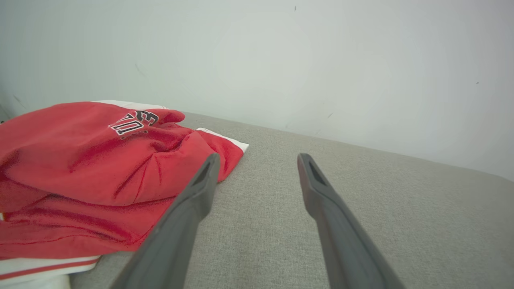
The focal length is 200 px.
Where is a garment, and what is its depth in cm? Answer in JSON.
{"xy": [100, 159], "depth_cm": 15.8}
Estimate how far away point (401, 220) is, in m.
0.26
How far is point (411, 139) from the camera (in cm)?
60.8
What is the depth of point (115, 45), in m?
0.52
